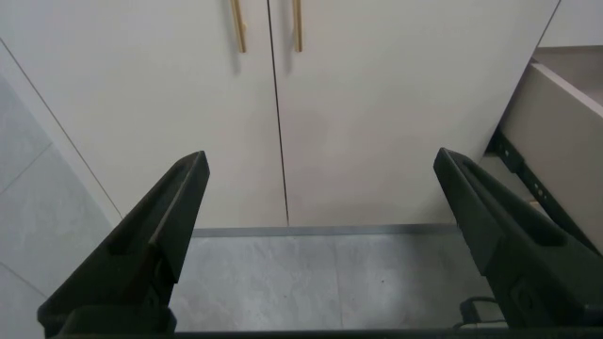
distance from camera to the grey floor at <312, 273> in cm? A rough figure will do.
79 cm.
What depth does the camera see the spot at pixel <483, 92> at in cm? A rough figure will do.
51 cm.
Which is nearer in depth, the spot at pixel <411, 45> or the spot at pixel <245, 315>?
The spot at pixel <411, 45>.
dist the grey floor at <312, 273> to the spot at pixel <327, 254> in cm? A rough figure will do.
7 cm.
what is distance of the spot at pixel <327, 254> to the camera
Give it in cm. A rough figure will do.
82 cm.
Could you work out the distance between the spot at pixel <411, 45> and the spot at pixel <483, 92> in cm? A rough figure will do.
16 cm.
